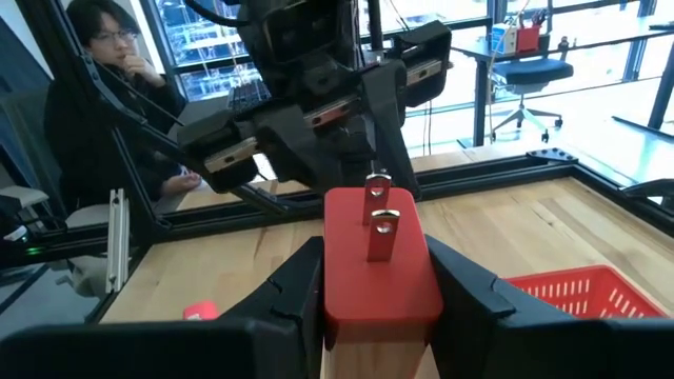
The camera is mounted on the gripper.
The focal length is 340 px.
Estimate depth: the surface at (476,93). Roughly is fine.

263 cm

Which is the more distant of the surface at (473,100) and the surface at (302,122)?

The surface at (473,100)

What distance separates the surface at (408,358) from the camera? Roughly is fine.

9 cm

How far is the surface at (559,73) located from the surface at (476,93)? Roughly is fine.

67 cm

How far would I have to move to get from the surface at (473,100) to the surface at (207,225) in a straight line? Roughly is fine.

275 cm

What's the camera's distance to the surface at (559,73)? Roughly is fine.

262 cm

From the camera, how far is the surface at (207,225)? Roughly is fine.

57 cm

